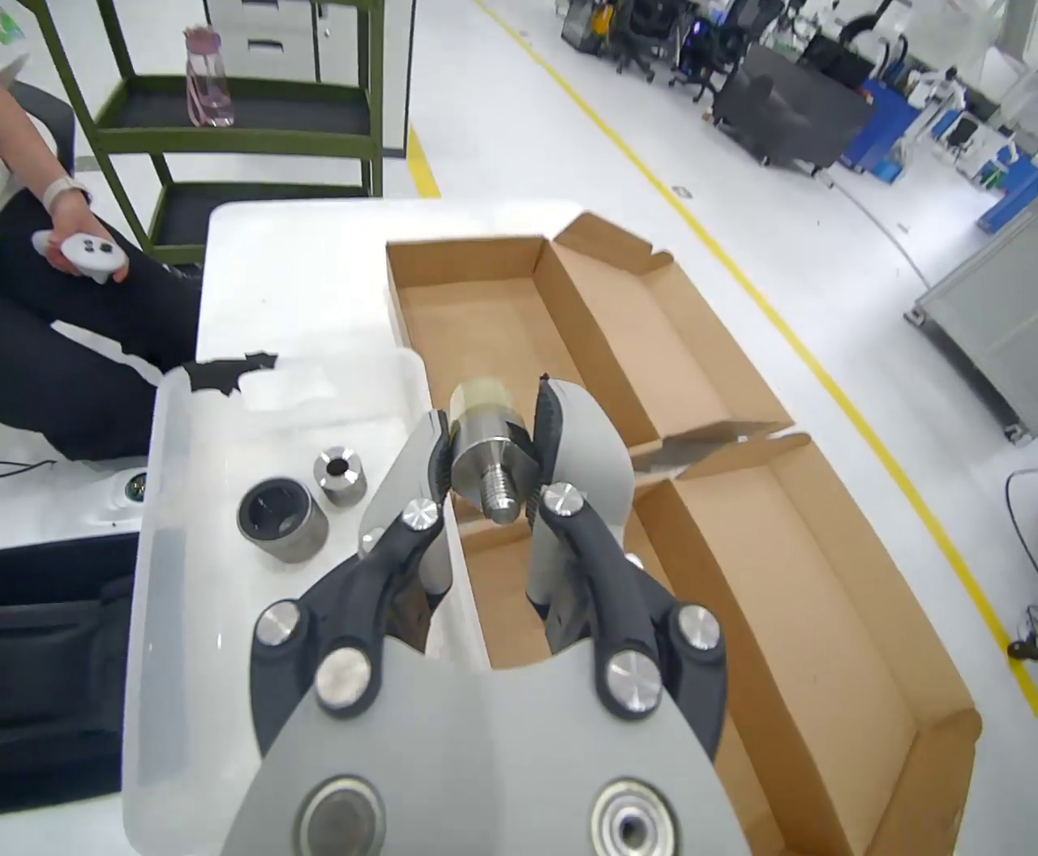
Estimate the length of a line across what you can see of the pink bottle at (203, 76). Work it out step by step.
True size ≈ 9.2 cm
Endpoints: (185, 78), (225, 75)
Size in pixels = √((225 − 185)² + (78 − 75)²) = 40 px
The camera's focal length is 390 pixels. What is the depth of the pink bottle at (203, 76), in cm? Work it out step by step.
Depth = focal length × true size ÷ size in pixels = 390 × 9.2 ÷ 40 = 89.7 cm
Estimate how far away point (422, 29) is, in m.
2.802
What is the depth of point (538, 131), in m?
2.201
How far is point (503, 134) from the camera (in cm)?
209.5
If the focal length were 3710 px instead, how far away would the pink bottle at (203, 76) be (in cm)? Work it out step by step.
Depth = focal length × true size ÷ size in pixels = 3710 × 9.2 ÷ 40 = 853.3 cm
